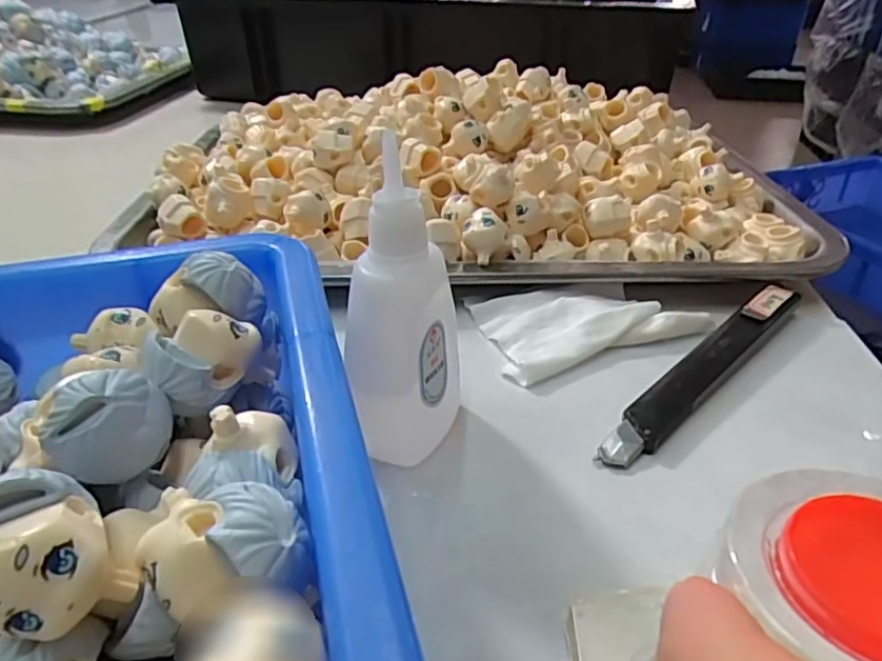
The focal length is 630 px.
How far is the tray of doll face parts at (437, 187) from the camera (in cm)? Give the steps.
Opposite edges: (185, 192), (787, 192)
Real size across the view ≈ 33.9 cm
Size in pixels = 787 - 185 = 602 px
Distance from the camera = focal length · real size / size in pixels = 630 · 33.9 / 602 = 35.5 cm
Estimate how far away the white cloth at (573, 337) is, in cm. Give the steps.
Opposite edges: (492, 343), (709, 313)
Real size across the view ≈ 9.2 cm
Size in pixels = √((709 - 492)² + (343 - 313)²) = 219 px
Distance from the camera = focal length · real size / size in pixels = 630 · 9.2 / 219 = 26.5 cm
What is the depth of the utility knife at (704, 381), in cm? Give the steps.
Opposite edges: (602, 465), (785, 287)
Real size across the view ≈ 9.5 cm
Size in pixels = √((785 - 602)² + (465 - 287)²) = 255 px
Distance from the camera = focal length · real size / size in pixels = 630 · 9.5 / 255 = 23.5 cm
